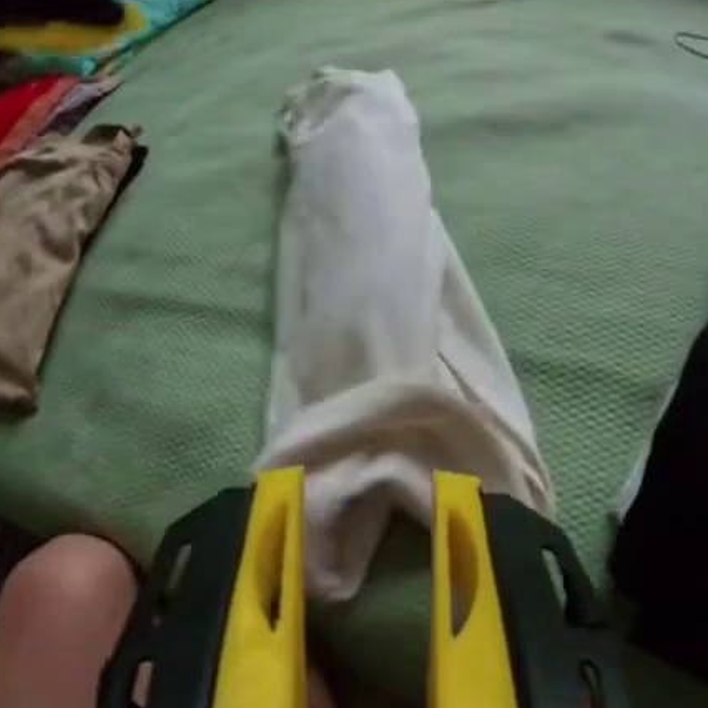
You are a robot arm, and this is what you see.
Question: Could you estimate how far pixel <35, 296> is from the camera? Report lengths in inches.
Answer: It's 18 in away.

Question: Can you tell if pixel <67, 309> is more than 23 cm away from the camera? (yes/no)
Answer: Yes

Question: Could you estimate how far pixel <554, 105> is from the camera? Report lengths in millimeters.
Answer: Roughly 494 mm from the viewpoint.

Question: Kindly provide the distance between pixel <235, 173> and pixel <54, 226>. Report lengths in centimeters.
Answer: Just about 22 cm.

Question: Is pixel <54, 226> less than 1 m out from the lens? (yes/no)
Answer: Yes

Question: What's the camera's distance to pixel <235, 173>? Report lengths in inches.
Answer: The depth is 21 in.

